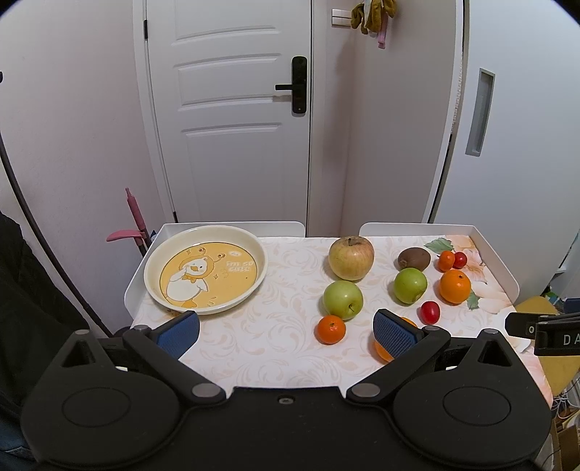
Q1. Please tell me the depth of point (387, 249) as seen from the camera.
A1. 0.493m

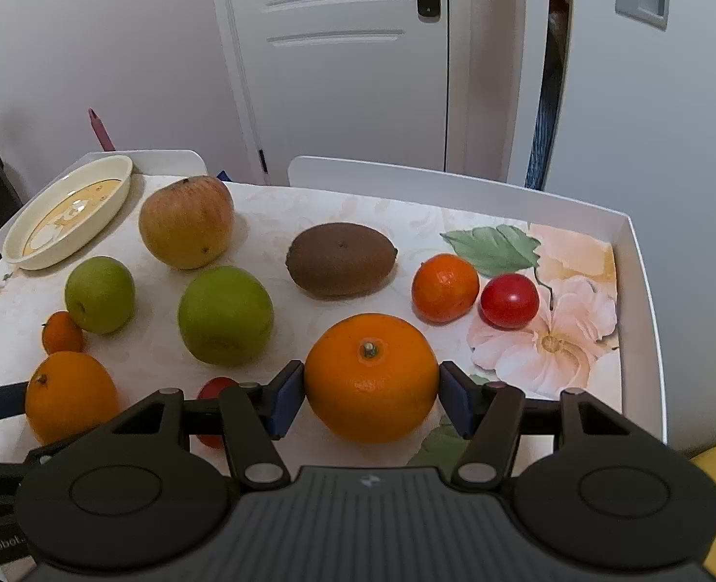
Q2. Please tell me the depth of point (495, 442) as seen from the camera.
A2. 0.067m

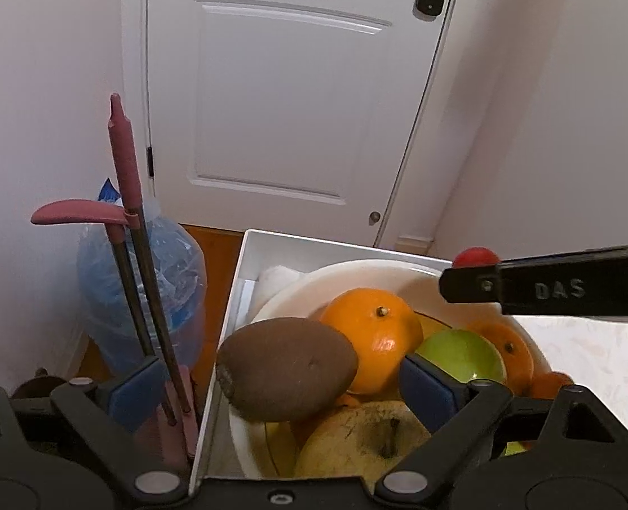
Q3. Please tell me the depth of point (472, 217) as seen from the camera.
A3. 1.156m

